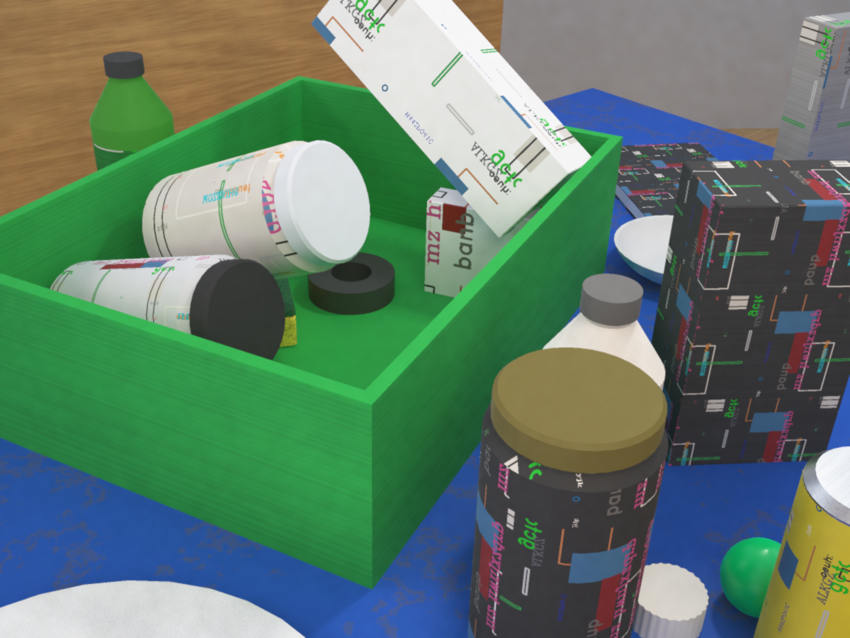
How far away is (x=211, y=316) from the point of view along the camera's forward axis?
0.552 meters

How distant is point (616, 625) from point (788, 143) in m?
0.608

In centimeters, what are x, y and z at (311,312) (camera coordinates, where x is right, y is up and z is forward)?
(-8.7, 0.5, 73.8)

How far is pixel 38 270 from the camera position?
2.068 ft

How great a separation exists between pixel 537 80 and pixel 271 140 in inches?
112.00

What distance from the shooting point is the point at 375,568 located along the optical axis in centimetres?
50.1

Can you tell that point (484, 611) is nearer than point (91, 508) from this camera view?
Yes

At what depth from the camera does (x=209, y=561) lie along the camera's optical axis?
1.706ft

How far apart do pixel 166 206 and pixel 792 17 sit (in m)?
3.392

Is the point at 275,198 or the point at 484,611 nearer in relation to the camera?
the point at 484,611

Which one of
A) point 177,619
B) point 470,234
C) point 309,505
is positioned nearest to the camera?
point 177,619

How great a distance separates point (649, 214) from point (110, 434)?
0.533 meters

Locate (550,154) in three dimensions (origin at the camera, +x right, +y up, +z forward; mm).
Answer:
(87, 113, 666)

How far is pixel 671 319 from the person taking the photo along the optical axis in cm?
58.6

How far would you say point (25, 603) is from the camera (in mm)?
468

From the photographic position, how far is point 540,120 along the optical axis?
2.292 feet

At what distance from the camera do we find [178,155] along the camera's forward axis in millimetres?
729
